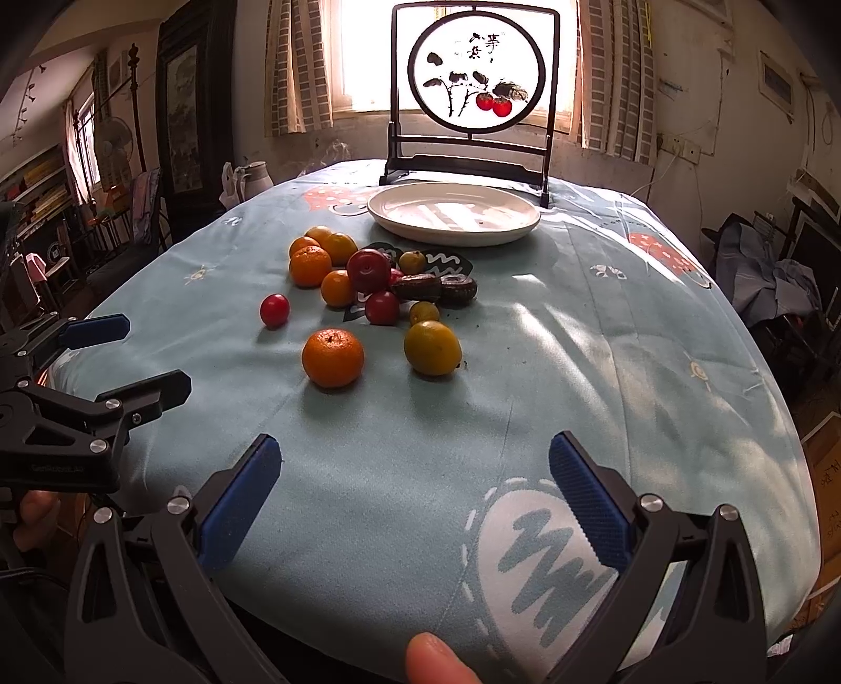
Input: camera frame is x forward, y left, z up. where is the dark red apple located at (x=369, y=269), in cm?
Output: (26.5, 4.0, 6.2)
